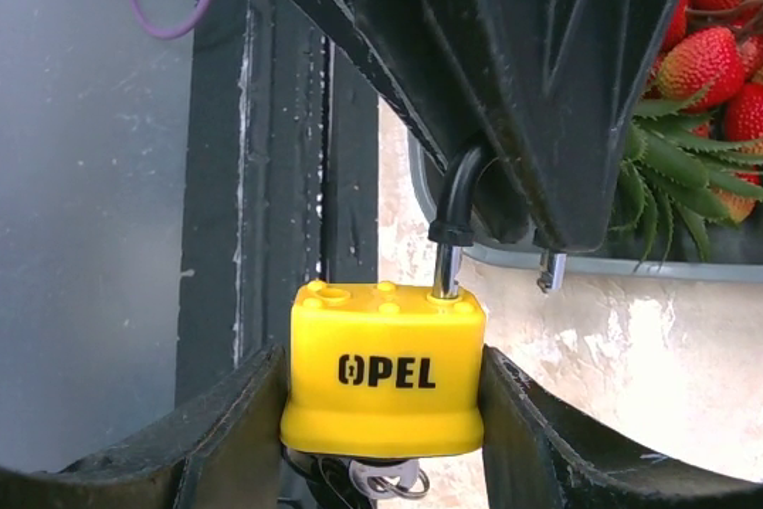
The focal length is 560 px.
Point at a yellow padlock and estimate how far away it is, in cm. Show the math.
Position in the image: (386, 355)
Edge pixels: (291, 368), (478, 372)
Span in pixels = sqrt((478 - 291)^2 + (372 - 368)^2) = 187 px
Real span ≈ 4.3 cm
Distance = focal length * real span / span in pixels = 560 * 4.3 / 187 = 12.9 cm
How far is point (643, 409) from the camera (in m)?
0.328
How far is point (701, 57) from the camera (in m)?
0.267
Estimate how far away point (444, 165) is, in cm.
13.0
